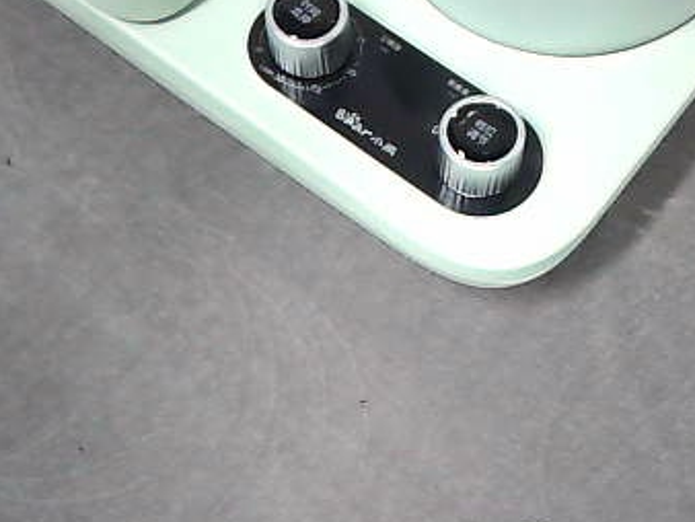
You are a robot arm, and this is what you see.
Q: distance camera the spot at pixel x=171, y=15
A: About 39.7 cm
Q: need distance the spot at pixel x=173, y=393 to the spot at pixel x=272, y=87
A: About 13.3 cm
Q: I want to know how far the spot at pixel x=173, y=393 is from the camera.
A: About 38.9 cm
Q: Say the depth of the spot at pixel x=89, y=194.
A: About 42.9 cm
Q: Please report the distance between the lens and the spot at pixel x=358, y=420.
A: About 38.2 cm
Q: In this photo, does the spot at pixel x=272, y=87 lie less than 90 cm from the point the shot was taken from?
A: Yes
